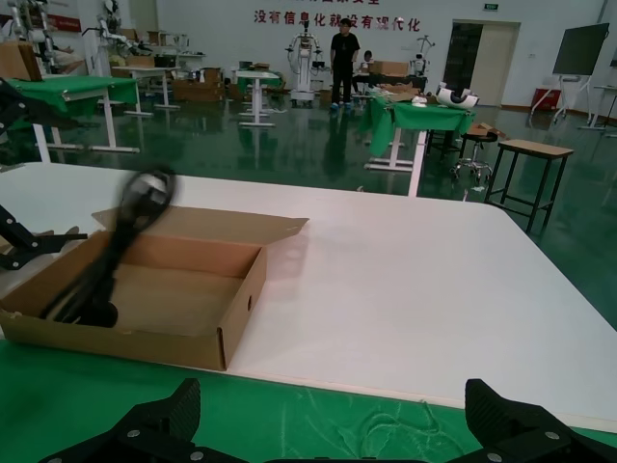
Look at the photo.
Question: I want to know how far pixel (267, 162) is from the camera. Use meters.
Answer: About 3.884 m

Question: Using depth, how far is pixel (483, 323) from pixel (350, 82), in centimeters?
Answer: About 628.9 cm

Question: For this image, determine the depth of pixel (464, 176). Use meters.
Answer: About 3.939 m

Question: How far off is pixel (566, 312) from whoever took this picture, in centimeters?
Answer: About 52.5 cm

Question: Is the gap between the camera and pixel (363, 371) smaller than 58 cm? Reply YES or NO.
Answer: YES

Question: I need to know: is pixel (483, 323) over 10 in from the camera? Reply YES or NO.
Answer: YES

